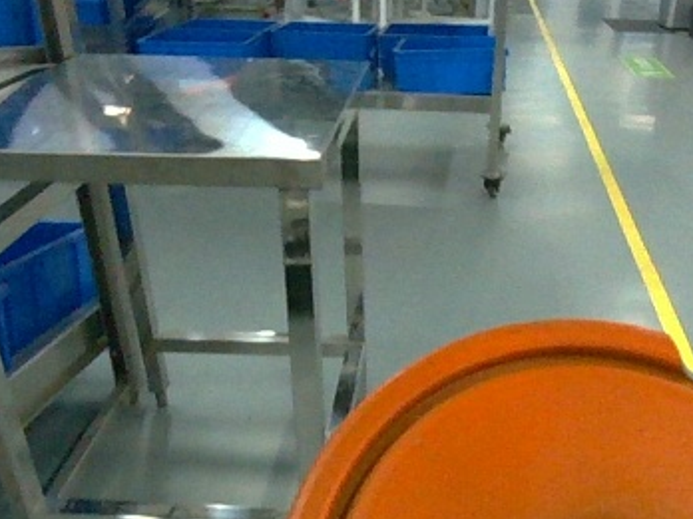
From the camera, how far is the point at (32,333)? [meters]
I'd say 1.65 m.
Tell me if the point at (401,452) is farther away than the point at (24,102).
No.
Give the depth of the point at (112,249) relative to the camera. [meters]
Looks like 1.68 m.
Tell me which of the point at (305,404) and the point at (70,46) is more distant from the lens.
It would be the point at (70,46).
How far would I have to move to get from the point at (401,452) to the point at (301,80) in a straight line? [meters]
I get 1.36 m.
